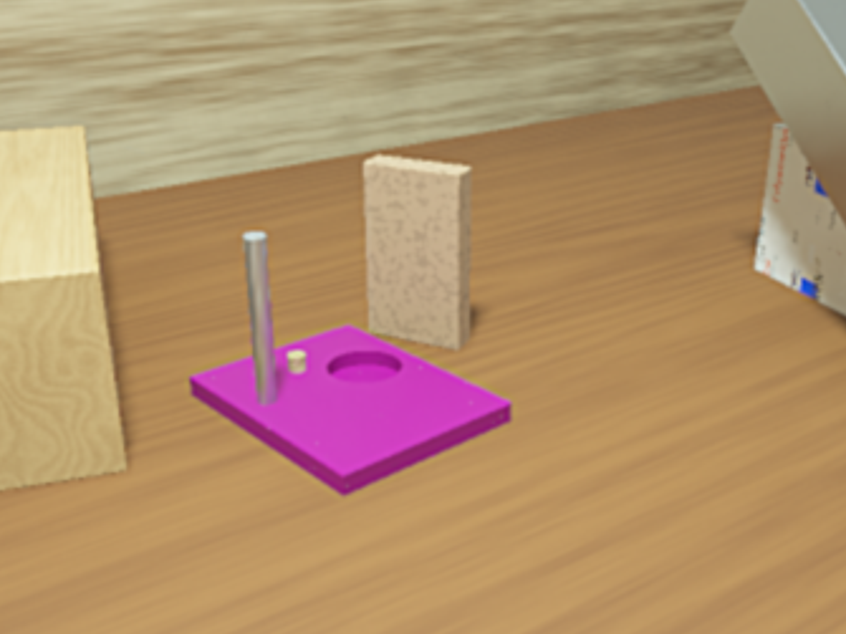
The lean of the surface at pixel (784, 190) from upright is 0 deg.
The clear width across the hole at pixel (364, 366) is 3.1 centimeters.
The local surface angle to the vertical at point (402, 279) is 0 deg.
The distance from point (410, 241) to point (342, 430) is 10.6 centimeters.
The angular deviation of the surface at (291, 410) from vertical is 89 deg.
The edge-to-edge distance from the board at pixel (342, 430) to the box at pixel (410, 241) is 1.2 centimeters.
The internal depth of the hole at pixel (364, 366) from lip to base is 0.7 centimeters.
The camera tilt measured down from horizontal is 23 deg.
